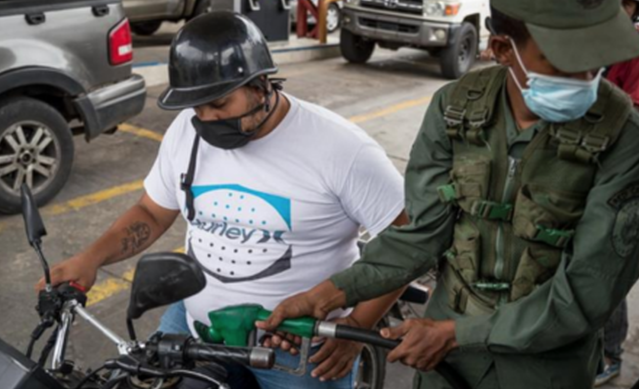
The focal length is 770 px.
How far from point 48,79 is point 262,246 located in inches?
145

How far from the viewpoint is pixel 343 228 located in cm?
237

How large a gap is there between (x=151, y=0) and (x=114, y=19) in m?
6.70

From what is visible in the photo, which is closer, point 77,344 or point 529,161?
point 529,161

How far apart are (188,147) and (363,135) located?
1.82 feet

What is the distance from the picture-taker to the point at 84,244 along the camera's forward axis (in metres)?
5.11

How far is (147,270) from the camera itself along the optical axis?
5.59ft

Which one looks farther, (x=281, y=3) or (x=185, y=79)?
(x=281, y=3)

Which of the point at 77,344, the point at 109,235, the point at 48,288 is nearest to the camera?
the point at 48,288

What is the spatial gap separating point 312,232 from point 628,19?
1.04 m

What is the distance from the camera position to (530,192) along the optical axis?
5.97ft

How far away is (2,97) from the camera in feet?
17.3

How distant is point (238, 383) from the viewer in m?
2.29

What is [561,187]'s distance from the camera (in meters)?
1.78

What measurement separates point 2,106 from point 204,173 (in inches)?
135

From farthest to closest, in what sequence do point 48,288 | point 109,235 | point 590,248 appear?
point 109,235 > point 48,288 > point 590,248

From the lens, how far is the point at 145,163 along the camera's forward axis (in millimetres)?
6838

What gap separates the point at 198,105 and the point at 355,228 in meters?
0.64

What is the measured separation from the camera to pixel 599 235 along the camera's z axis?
5.57 ft

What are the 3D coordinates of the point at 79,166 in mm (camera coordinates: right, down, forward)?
(-2076, -244, 6594)

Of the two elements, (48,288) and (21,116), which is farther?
(21,116)

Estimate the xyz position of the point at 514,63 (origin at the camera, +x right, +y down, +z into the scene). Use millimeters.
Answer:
(463, -312, 1832)

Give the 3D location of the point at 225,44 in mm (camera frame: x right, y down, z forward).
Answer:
(-258, -414, 2110)
